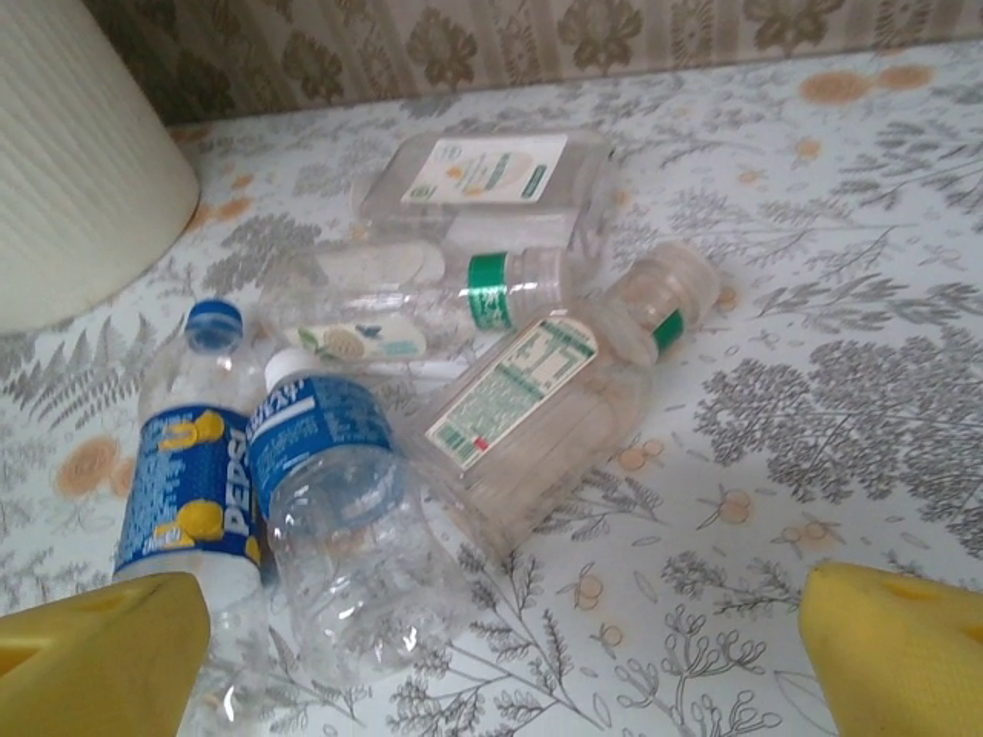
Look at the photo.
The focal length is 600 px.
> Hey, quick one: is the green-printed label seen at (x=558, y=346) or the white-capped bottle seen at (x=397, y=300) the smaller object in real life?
green-printed label
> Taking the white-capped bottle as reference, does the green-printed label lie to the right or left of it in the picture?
right
